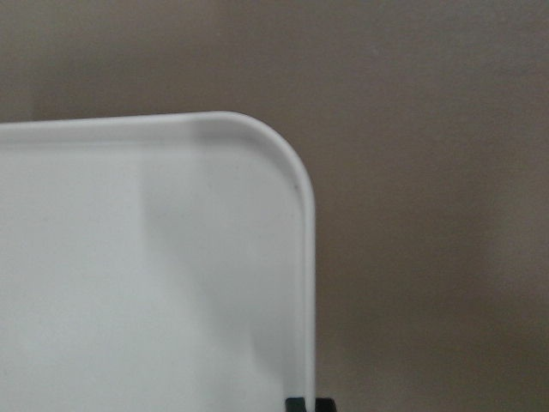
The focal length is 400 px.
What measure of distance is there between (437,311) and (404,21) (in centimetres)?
15.8

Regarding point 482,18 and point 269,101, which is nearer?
point 482,18

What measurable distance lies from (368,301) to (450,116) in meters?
0.11

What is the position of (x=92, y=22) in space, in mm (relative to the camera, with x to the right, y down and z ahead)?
(-120, -119, 259)

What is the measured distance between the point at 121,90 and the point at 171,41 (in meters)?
0.05

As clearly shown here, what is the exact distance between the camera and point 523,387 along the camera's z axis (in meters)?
0.21

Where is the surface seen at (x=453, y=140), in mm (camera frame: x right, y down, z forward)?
(93, -34, 207)

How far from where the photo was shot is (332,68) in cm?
21.9

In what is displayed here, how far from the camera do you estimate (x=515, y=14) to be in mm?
190

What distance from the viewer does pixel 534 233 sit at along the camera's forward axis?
0.20 m

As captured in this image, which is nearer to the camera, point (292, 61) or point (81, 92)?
point (292, 61)

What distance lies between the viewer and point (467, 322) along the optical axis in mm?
219

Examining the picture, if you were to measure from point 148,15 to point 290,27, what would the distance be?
0.09 metres

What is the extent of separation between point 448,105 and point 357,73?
50 mm

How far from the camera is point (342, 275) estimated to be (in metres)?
0.24

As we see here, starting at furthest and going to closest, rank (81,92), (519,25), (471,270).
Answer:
(81,92) → (471,270) → (519,25)

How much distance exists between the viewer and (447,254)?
0.22m

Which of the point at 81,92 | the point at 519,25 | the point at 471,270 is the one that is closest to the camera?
the point at 519,25

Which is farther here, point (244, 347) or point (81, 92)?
point (81, 92)

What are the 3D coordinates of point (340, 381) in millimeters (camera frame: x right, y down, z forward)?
(40, 110, 247)

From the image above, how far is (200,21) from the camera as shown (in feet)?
0.78

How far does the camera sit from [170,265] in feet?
0.67

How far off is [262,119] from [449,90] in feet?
0.34
